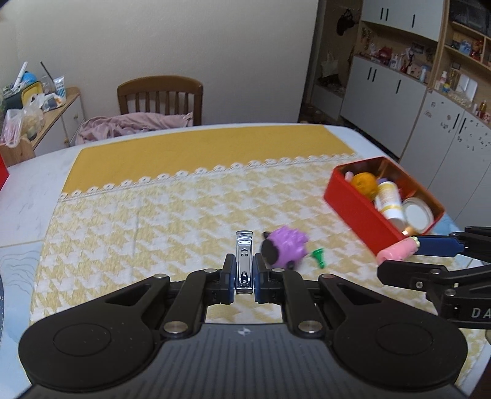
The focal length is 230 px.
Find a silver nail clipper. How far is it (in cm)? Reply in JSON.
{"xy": [244, 261], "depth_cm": 13.0}
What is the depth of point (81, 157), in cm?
42.8
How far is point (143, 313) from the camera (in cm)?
6.5
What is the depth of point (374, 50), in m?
1.89
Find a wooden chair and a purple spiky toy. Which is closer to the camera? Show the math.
Wooden chair: at (160, 84), depth ~ 92.7 cm
Purple spiky toy: at (284, 247), depth ~ 26.0 cm
Depths: 26.0 < 92.7
Closer to the camera: purple spiky toy
